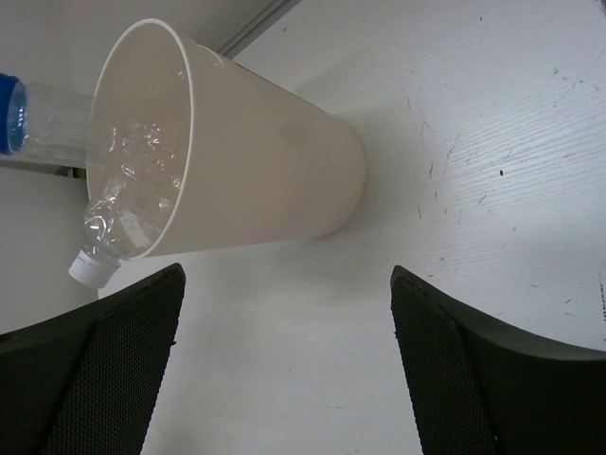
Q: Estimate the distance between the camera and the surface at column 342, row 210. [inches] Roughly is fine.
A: 17 in.
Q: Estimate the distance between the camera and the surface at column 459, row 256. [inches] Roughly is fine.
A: 15 in.
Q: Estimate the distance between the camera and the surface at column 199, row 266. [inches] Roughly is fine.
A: 27 in.
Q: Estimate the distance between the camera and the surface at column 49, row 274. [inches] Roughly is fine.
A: 38 in.
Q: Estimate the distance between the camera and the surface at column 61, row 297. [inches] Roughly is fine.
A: 39 in.
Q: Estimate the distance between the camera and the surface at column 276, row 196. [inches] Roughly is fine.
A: 13 in.
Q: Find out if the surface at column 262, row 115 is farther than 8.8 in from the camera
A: Yes.
